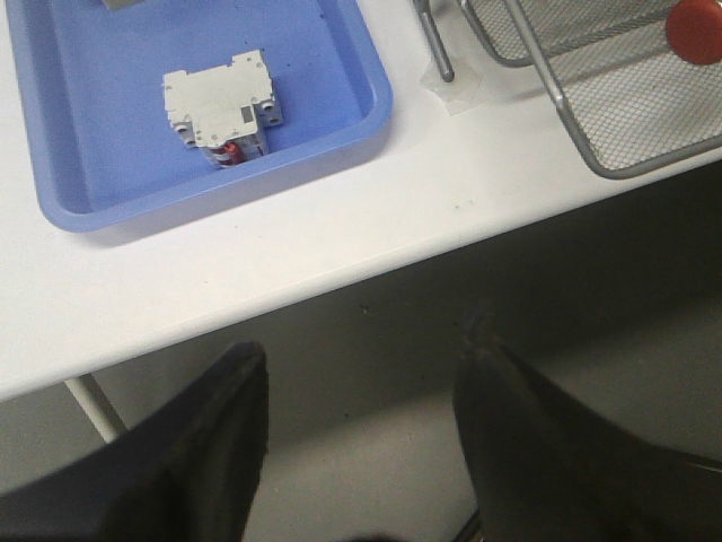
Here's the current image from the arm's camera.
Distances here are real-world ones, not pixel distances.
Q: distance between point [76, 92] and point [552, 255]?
about 97.4 cm
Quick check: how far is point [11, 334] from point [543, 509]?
about 41.5 cm
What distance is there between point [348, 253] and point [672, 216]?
about 102.3 cm
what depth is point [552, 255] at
about 117.3 cm
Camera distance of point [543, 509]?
about 7.8 cm
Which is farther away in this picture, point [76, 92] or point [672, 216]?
point [672, 216]
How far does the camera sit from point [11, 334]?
about 39.1 cm
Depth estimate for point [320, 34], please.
about 44.7 cm
